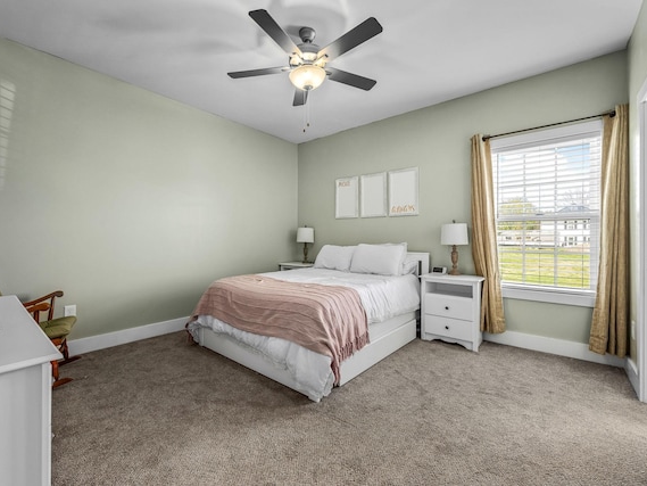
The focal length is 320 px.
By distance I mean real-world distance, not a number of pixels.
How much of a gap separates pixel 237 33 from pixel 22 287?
2.78 metres

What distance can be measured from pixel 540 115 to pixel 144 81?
13.1ft

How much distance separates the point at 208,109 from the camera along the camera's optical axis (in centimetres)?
394

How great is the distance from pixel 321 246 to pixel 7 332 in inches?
163

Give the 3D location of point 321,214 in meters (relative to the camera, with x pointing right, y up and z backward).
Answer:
(-0.04, 0.45, -5.05)

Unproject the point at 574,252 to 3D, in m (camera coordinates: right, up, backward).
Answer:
(2.40, -0.09, -3.09)

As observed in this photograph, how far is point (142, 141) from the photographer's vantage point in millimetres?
3428

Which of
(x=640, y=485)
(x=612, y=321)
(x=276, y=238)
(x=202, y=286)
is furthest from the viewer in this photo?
(x=276, y=238)

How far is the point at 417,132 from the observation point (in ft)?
13.1

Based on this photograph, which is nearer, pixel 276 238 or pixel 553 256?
pixel 553 256

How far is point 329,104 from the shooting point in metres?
3.80

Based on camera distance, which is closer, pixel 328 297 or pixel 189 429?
pixel 189 429

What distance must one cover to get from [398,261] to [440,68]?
1969mm

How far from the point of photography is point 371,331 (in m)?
2.80

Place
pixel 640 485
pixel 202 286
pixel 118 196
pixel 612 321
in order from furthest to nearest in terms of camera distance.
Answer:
pixel 202 286 → pixel 118 196 → pixel 612 321 → pixel 640 485

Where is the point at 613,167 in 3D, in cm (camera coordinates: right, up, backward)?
(242, 62, -270)

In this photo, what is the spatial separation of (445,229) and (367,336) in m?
1.59

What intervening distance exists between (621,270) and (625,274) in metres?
0.06

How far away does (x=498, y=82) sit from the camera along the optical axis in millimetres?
3329

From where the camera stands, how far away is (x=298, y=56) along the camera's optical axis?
2399mm

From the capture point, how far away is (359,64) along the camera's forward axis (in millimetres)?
2940

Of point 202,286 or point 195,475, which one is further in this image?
point 202,286

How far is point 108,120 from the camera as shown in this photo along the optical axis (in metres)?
3.17
